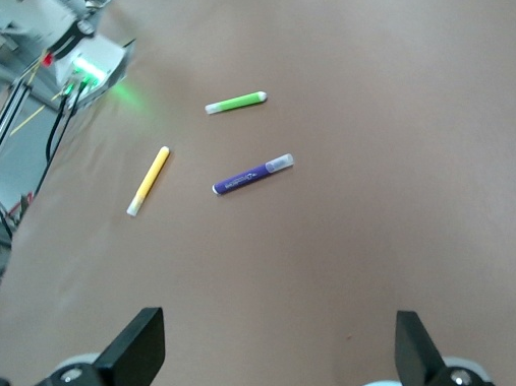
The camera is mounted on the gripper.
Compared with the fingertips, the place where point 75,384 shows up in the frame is lower.
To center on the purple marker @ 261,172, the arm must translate left.
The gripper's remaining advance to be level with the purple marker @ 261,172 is 0.372 meters.
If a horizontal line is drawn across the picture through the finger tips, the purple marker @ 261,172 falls above it.
